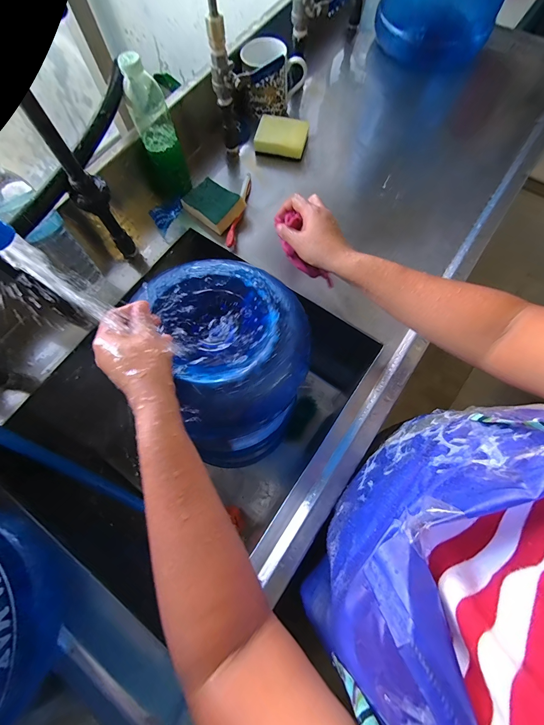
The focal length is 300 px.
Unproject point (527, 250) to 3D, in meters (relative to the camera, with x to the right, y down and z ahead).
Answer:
(1.391, -0.611, 1.657)

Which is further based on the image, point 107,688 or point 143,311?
point 107,688

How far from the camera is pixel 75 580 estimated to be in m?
0.395

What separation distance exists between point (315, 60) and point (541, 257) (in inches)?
61.95

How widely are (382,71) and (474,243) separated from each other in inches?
19.91

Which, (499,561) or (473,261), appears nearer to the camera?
(499,561)

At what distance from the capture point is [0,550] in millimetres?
343

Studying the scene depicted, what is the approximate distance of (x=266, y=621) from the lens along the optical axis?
0.798 ft

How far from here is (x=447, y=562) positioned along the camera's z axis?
0.175 meters

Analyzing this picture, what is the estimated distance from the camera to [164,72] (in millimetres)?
585

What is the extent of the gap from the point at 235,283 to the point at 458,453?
0.315m

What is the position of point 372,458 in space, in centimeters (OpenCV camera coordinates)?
(13.6, 13.0, 41.2)

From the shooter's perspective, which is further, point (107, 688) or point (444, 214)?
point (444, 214)

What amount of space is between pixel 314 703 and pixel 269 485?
58.5 cm

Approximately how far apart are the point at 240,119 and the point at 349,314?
1.649 feet

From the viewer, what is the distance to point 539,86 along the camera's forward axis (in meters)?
0.691

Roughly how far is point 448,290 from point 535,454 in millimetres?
219

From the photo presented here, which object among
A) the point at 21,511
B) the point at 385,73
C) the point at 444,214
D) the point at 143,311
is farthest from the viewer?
the point at 385,73

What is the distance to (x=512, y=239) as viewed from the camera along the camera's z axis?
5.421ft

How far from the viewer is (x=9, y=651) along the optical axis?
0.998 ft

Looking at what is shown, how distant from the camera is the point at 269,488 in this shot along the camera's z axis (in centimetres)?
75.8

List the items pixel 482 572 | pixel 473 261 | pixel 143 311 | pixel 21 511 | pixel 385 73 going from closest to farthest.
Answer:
pixel 482 572, pixel 143 311, pixel 21 511, pixel 473 261, pixel 385 73

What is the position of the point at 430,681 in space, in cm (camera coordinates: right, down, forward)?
(6.7, 13.4, 12.7)
